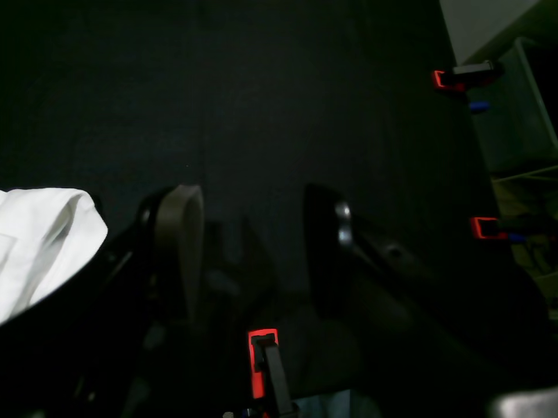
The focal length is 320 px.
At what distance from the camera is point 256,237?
33.3 centimetres

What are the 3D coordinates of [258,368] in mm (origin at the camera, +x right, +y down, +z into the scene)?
(-19, 146, 291)

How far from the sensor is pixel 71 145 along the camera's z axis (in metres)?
0.272

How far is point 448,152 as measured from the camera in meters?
0.513

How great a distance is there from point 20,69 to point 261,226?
271 millimetres

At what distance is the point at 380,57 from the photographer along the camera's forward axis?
19.80 inches

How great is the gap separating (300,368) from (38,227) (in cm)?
26.5

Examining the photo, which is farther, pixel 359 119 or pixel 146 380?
pixel 359 119

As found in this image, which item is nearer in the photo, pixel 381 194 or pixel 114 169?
pixel 114 169

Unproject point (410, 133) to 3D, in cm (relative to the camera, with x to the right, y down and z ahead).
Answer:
(19.0, -11.1, 48.7)

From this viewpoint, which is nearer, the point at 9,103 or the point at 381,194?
the point at 9,103

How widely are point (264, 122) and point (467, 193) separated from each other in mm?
337

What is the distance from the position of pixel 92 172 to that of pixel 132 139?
0.051m

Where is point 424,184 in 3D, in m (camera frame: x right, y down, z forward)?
(0.203, -0.034, 0.471)

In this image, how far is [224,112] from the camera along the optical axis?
1.164 feet

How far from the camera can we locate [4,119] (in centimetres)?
25.2

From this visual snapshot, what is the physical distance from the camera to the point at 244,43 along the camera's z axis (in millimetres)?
395

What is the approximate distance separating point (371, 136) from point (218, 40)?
235 millimetres

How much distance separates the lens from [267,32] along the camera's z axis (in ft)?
1.366

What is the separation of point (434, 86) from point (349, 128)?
0.692 feet

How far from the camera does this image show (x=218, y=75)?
36.5 cm
